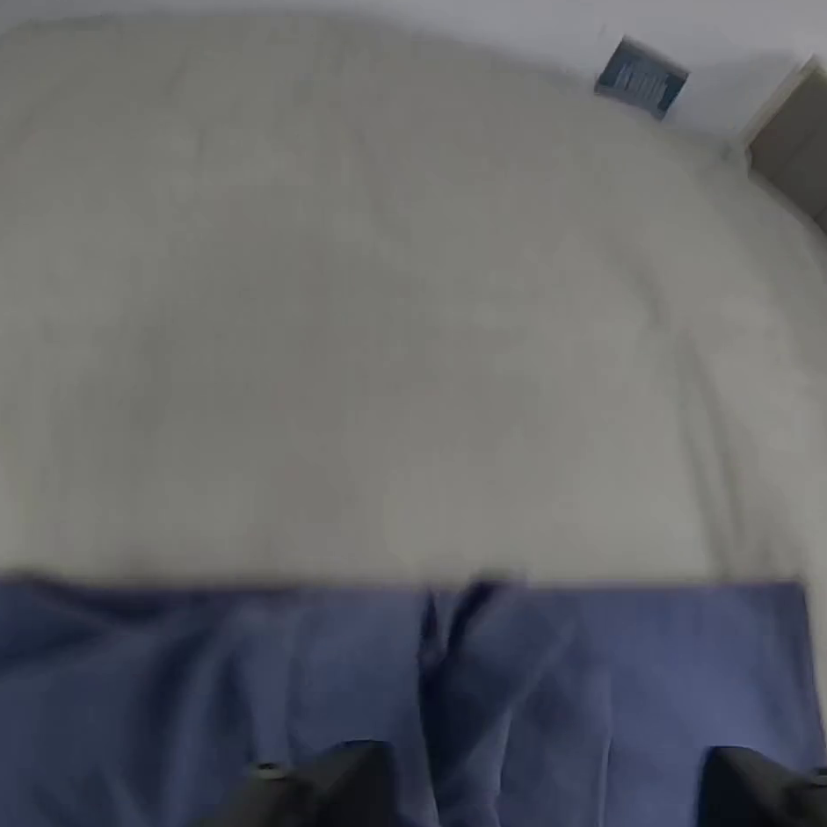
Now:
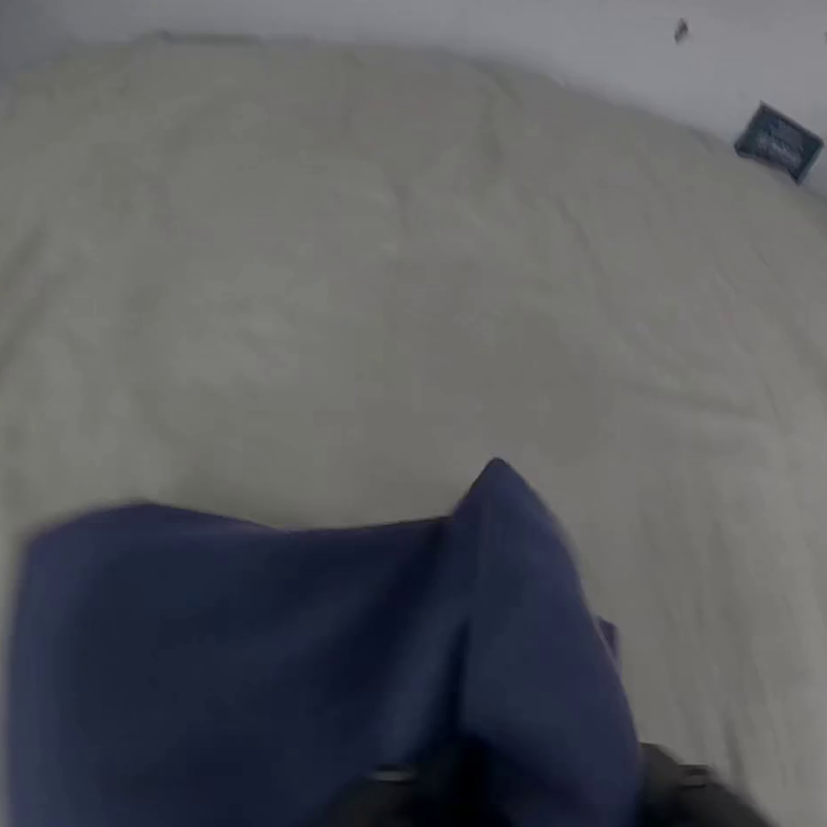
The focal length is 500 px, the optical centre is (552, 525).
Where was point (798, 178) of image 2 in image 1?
[660, 114]
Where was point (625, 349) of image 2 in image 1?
[397, 259]
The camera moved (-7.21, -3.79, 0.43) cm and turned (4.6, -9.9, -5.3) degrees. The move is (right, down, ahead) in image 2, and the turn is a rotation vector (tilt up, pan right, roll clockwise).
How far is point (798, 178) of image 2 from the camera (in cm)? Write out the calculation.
Same point in image 1: (660, 114)
Lens distortion: too large to triangulate
Depth ≈ 84.5 cm
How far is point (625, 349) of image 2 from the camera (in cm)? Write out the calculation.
Same point in image 1: (397, 259)
Lens distortion: too large to triangulate
Depth ≈ 27.4 cm
